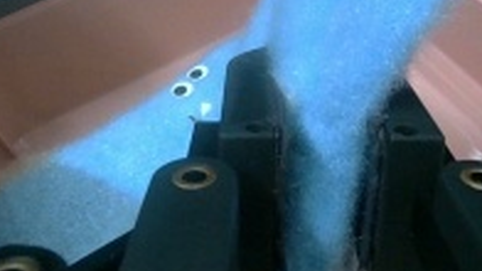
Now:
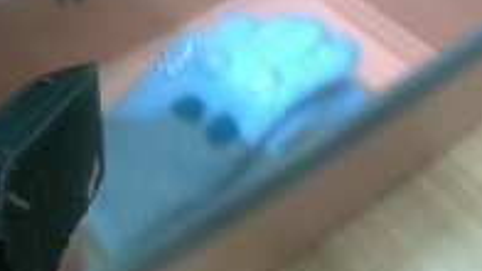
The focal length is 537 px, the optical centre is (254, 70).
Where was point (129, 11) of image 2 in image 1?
[160, 27]
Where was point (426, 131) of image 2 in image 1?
out of view
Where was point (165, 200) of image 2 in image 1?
out of view
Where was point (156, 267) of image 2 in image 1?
out of view
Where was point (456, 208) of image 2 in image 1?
out of view
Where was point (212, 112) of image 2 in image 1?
hidden
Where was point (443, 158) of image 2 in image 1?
out of view
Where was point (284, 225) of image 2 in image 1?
out of view
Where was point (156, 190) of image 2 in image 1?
out of view
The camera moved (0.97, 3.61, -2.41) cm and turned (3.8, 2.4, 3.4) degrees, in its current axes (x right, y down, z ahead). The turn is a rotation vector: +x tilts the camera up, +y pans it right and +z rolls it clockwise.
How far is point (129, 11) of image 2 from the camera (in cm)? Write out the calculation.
In image 1: (160, 27)
Lens distortion: small
Without the rotation = (160, 27) rotated by (-3.8, -2.4, -3.4) degrees = (136, 69)
Disparity in y = 69 - 11 = 58 px
Pixels from centre = 69 - 70 = -1 px
Depth = (focal length * move down - pixels from centre * move ahead) / disparity = (537 * 3.61 - (-1) * (-2.41)) / 58 = (1938.57 - 2.41) / 58 = 1936.16 / 58 = 33.4 cm
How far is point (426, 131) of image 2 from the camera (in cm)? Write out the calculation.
In image 1: out of view, so can't triangulate
Depth ~ 23.4 cm
